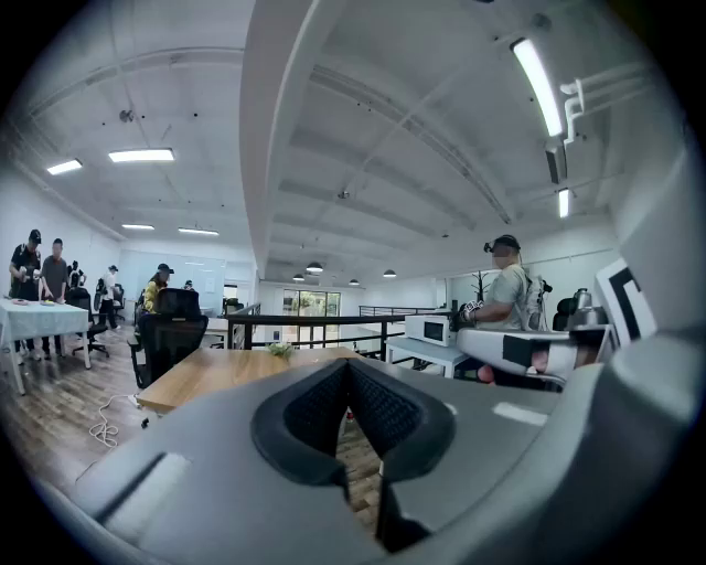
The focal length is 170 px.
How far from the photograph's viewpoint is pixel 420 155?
95.01 inches

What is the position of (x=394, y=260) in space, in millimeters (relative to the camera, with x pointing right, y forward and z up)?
(1988, 7460, 904)

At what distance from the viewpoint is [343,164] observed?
2772 mm

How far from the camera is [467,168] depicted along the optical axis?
2.234 meters

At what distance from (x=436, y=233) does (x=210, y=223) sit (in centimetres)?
809.2

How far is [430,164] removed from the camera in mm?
2620

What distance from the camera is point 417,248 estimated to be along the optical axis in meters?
6.757

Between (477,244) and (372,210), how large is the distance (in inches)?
157.28

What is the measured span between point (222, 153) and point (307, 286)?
219.01 inches

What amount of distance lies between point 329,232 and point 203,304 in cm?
478.6

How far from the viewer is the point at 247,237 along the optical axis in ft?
17.450

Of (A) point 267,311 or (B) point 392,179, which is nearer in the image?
(B) point 392,179

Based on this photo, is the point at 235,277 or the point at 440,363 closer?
the point at 440,363

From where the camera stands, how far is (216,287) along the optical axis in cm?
462.8

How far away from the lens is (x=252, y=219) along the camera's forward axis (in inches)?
77.89

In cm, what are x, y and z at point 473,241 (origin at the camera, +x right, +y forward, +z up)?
(441.2, 511.6, 142.3)

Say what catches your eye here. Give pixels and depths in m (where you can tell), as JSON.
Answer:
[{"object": "little plant", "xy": [281, 350], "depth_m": 1.140}, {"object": "microwave", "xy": [429, 330], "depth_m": 1.620}, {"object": "black chair", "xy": [169, 337]}]
